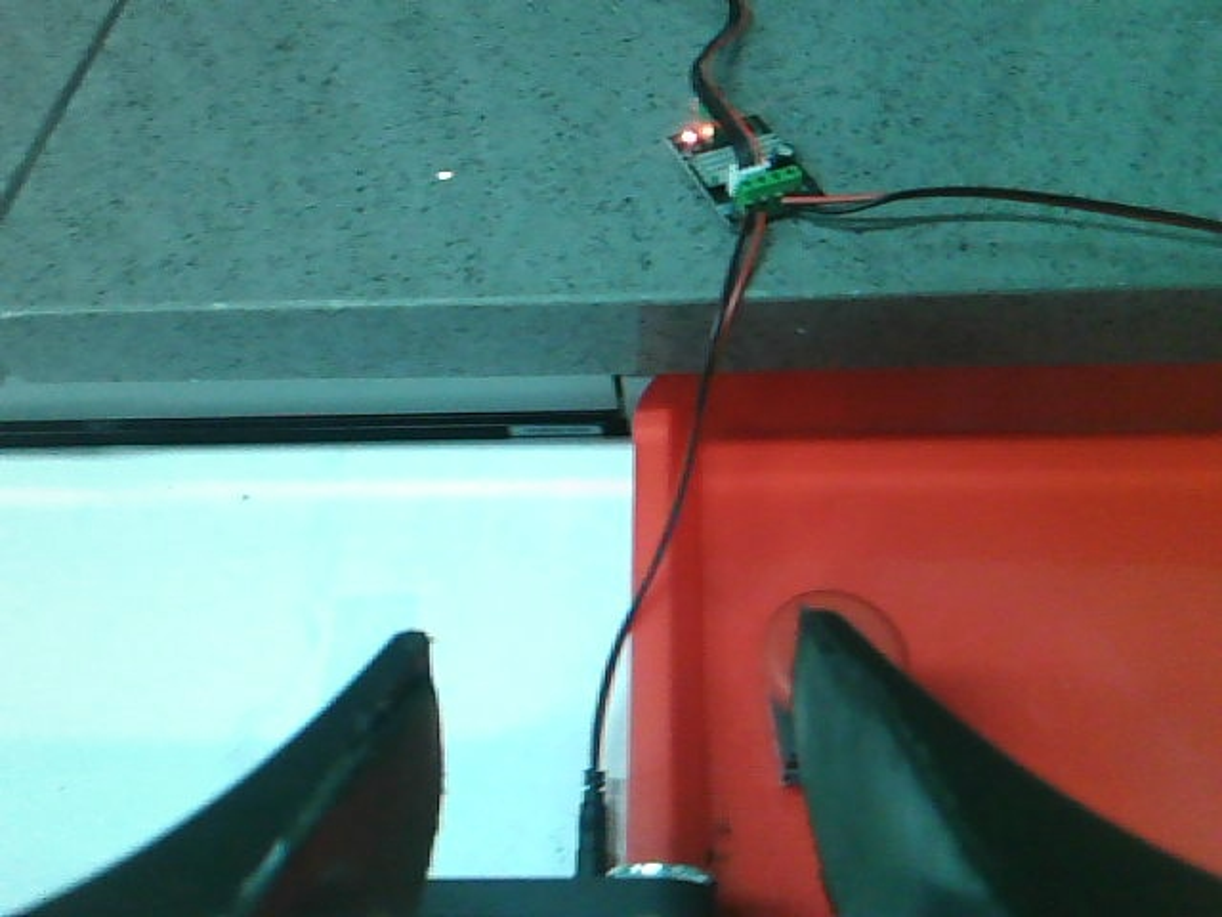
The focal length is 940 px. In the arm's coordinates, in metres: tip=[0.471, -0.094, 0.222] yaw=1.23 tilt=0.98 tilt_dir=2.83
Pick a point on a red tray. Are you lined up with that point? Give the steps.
Red tray: pixel (993, 554)
Going straight down, the gripper lands at: (660, 897)
Offset right in the picture ≈ 0.122 m
Offset up in the picture ≈ 0.121 m
Picture right, in the arm's axes = (cos(yaw), sin(yaw)) = (cos(1.23), sin(1.23)) = (0.334, 0.942)
Picture up, in the arm's axes = (-sin(yaw), cos(yaw)) = (-0.942, 0.334)
Move = offset right × picture right + offset up × picture up = 0.122 × (0.334, 0.942) + 0.121 × (-0.942, 0.334) = (-0.073, 0.155) m
Target = tip + move = (0.471, -0.094) + (-0.073, 0.155) = (0.398, 0.061) m
Distance to move = √((-0.073)² + 0.155²) = 0.171 m
Lined up (within 0.02 m)? 0.171 ≥ 0.02, so no
